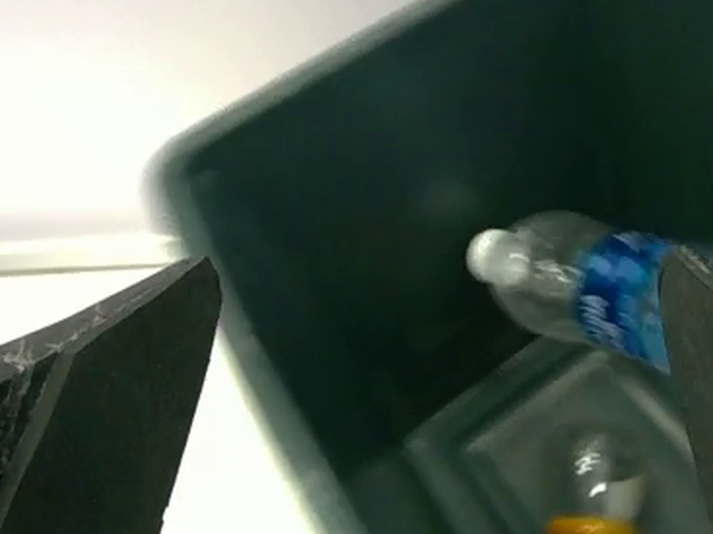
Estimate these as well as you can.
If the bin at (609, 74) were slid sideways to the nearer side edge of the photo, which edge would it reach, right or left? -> Right.
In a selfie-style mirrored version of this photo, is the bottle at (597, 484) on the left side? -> Yes.
